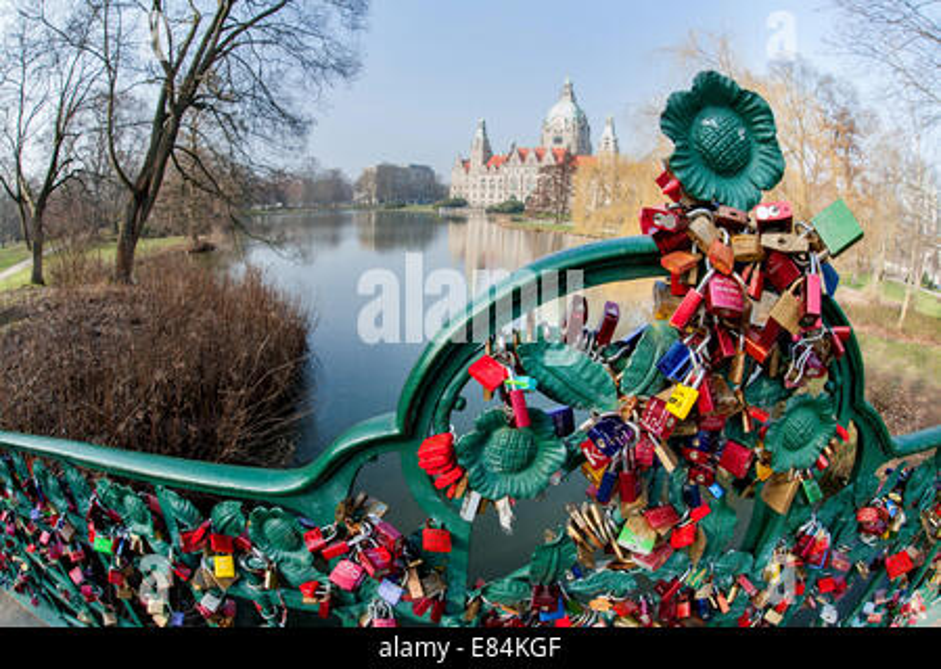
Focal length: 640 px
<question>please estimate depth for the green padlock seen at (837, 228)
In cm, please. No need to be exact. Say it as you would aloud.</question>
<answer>Sixty-eight centimetres</answer>
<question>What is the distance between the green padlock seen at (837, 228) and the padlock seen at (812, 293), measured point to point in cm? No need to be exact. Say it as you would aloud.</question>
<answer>Eight centimetres</answer>
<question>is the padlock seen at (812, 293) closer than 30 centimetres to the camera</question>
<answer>No</answer>
